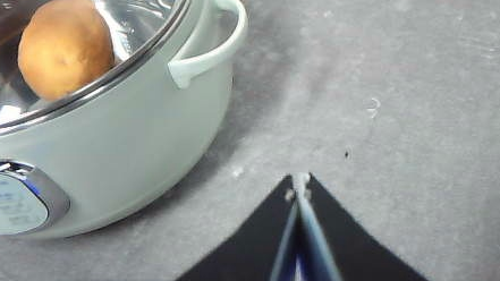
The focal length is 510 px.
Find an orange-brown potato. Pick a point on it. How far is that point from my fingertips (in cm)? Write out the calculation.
Where the fingertips would meet: at (298, 187), depth ≈ 13.4 cm
Orange-brown potato: at (65, 45), depth ≈ 35.9 cm
Ahead = object depth − fingertip depth = 35.9 − 13.4 = 22.5 cm
Right of the fingertips ≈ -16.4 cm
Down from the fingertips ≈ -5.6 cm
Straight-line distance = √(ahead² + right² + down²) = √(22.5² + (-16.4)² + (-5.6)²) = 28.4 cm
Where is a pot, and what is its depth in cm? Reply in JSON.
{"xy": [99, 126], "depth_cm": 29.6}
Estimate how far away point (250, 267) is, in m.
0.08
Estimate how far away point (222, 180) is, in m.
0.40
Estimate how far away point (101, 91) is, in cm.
28.5
